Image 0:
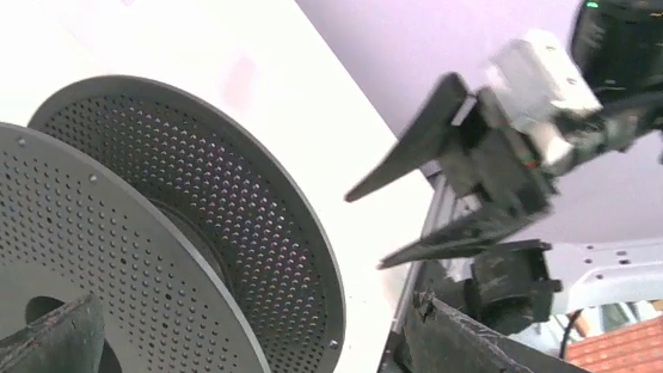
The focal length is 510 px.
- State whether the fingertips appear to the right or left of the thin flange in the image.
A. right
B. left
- A
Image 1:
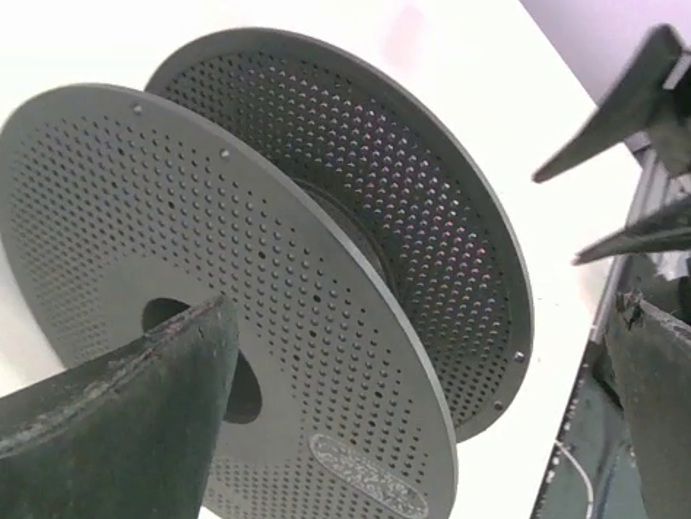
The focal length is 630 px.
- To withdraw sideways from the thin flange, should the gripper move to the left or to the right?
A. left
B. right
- B
